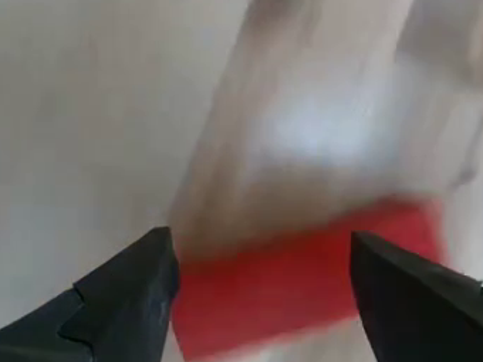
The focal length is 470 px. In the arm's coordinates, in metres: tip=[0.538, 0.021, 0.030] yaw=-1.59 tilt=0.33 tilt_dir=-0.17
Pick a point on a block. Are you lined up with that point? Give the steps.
Block: at (307, 277)
Spot straight below the gripper: (252, 233)
Error right in the picture ≈ 0.015 m
Error up in the picture ≈ -0.011 m
Picture right, in the arm's axes = (cos(yaw), sin(yaw)) = (cos(-1.59), sin(-1.59)) = (-0.019, -1.000)
Picture up, in the arm's axes = (-sin(yaw), cos(yaw)) = (1.000, -0.019)
Move = error right × picture right + error up × picture up = 0.015 × (-0.019, -1.000) + (-0.011) × (1.000, -0.019) = (-0.011, -0.015) m
Target = tip + move = (0.538, 0.021) + (-0.011, -0.015) = (0.527, 0.006) m
Distance to move = √((-0.011)² + (-0.015)²) = 0.019 m
Lined up (within 0.02 m)? 0.019 < 0.02, so yes
